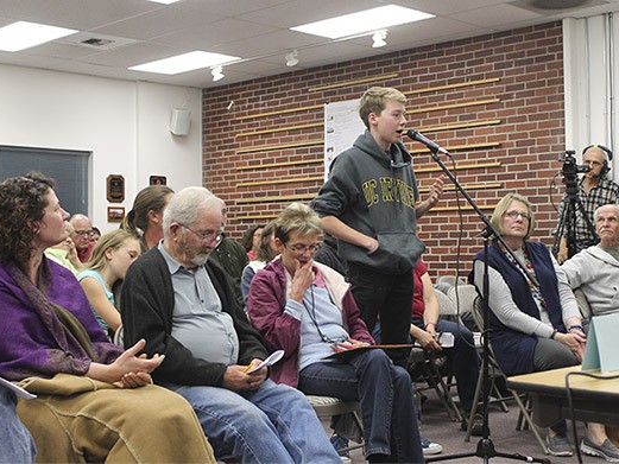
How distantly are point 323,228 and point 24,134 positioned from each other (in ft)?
19.0

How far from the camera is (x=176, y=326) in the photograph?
2975mm

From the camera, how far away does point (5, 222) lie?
270 cm

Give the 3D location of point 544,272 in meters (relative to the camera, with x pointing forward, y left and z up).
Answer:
(4.90, -1.23, -0.21)

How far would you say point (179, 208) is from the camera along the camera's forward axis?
120 inches

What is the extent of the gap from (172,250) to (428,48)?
228 inches

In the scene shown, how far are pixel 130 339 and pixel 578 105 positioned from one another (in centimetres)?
546

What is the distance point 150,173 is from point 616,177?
4.94 m

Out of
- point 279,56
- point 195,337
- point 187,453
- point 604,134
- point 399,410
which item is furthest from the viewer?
point 279,56

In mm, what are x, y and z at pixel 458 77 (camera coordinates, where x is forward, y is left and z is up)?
(8169, -1298, 1350)

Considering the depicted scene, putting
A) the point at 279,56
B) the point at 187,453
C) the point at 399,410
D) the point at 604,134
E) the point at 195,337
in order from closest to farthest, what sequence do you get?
1. the point at 187,453
2. the point at 195,337
3. the point at 399,410
4. the point at 604,134
5. the point at 279,56

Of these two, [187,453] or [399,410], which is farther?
[399,410]

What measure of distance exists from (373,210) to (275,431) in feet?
4.99

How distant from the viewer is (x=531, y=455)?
181 inches

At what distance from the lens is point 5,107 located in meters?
9.00

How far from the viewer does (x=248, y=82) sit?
391 inches

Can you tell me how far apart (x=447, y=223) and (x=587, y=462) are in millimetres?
3920

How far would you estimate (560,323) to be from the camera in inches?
193

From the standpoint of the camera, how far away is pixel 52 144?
30.5 feet

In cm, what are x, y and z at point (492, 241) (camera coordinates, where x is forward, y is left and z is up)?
(506, -99, -5)

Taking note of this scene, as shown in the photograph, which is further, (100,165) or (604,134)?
(100,165)

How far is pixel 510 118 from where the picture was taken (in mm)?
7813

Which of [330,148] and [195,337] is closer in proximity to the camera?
[195,337]
